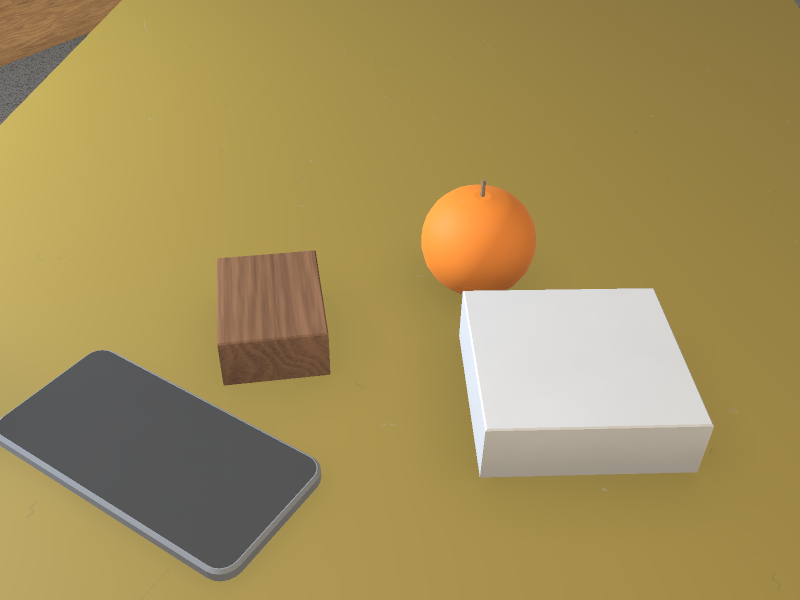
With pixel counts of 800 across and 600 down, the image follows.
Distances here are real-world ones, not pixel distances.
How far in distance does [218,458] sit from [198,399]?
0.137 ft

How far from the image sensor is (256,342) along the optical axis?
17.28 inches

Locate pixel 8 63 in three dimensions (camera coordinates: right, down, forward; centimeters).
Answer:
(-132.0, -79.7, 289.6)

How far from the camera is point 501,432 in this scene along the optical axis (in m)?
0.390

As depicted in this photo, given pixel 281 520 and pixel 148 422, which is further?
pixel 148 422

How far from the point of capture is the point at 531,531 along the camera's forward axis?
387 mm

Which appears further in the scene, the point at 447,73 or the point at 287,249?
the point at 447,73

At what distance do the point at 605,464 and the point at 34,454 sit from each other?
27.0 centimetres

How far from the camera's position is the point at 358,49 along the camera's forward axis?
79.6 centimetres

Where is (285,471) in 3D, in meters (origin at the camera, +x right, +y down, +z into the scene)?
(-0.053, 0.080, 0.401)

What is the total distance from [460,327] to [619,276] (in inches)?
4.73

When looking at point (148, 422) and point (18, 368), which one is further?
point (18, 368)

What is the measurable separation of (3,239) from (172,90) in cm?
22.8

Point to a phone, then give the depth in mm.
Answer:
[162, 461], 404 mm

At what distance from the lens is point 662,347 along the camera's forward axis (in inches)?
17.07

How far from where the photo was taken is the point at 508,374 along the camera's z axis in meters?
0.417

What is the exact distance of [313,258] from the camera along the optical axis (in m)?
0.493

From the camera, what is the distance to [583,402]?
1.322ft
